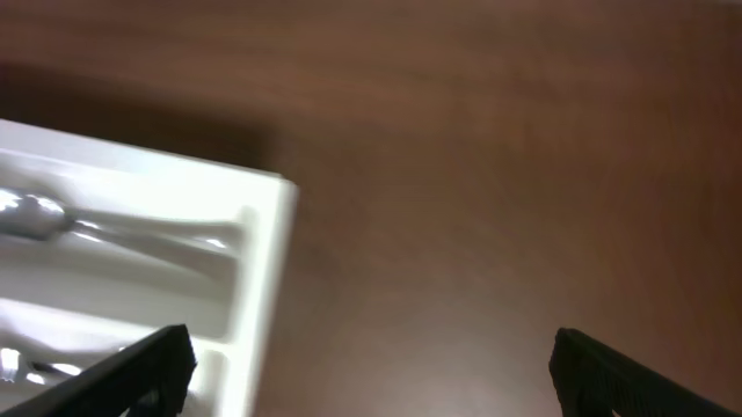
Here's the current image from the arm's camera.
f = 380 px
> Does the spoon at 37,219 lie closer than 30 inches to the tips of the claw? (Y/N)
Y.
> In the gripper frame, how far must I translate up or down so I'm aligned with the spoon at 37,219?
2.1 inches down.
